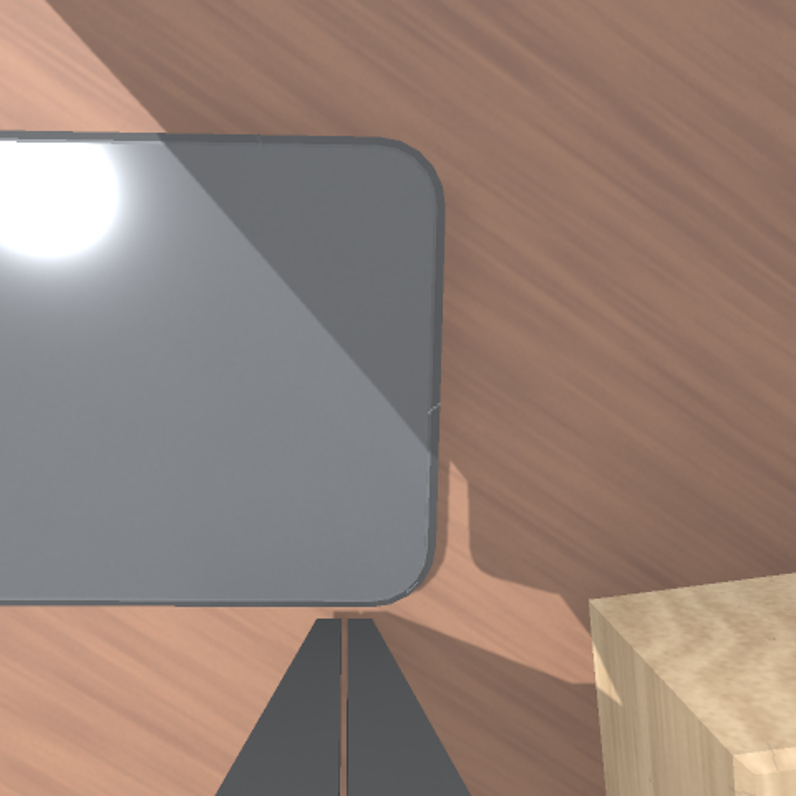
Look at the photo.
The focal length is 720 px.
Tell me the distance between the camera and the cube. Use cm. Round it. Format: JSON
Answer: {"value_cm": 9}
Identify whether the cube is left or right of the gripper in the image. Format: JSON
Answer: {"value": "right"}
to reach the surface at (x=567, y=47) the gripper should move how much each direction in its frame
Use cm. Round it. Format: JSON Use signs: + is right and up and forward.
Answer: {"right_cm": 3, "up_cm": 9, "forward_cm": 1}
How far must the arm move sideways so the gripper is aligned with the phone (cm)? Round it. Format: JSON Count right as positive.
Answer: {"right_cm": -3}
